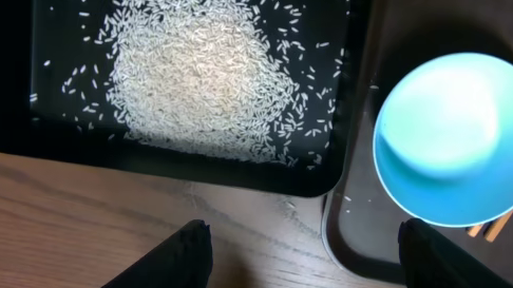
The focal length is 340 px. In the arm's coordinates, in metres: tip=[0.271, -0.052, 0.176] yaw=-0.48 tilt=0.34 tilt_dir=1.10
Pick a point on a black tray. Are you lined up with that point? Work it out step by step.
Black tray: pixel (19, 37)
Where the gripper would land: (301, 130)
Error right in the picture ≈ -0.220 m
Error up in the picture ≈ 0.072 m
Picture right, in the arm's axes = (cos(yaw), sin(yaw)) = (cos(-0.48), sin(-0.48)) = (0.887, -0.462)
Picture up, in the arm's axes = (-sin(yaw), cos(yaw)) = (0.462, 0.887)
Move = error right * picture right + error up * picture up = -0.220 * (0.887, -0.462) + 0.072 * (0.462, 0.887) = (-0.162, 0.166) m
Goal = tip + move = (0.271, -0.052) + (-0.162, 0.166) = (0.109, 0.114) m
Distance to move = sqrt((-0.162)^2 + 0.166^2) = 0.232 m
Lined up (within 0.02 m)? 0.232 >= 0.02, so no
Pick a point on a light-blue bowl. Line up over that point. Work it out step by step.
Light-blue bowl: pixel (462, 135)
Where the gripper would land: (301, 130)
Error right in the picture ≈ 0.129 m
Error up in the picture ≈ -0.001 m
Picture right, in the arm's axes = (cos(yaw), sin(yaw)) = (cos(-0.48), sin(-0.48)) = (0.887, -0.462)
Picture up, in the arm's axes = (-sin(yaw), cos(yaw)) = (0.462, 0.887)
Move = error right * picture right + error up * picture up = 0.129 * (0.887, -0.462) + (-0.001) * (0.462, 0.887) = (0.114, -0.060) m
Goal = tip + move = (0.271, -0.052) + (0.114, -0.060) = (0.385, -0.112) m
Distance to move = sqrt(0.114^2 + (-0.060)^2) = 0.129 m
Already lined up (within 0.02 m)? 0.129 >= 0.02, so no
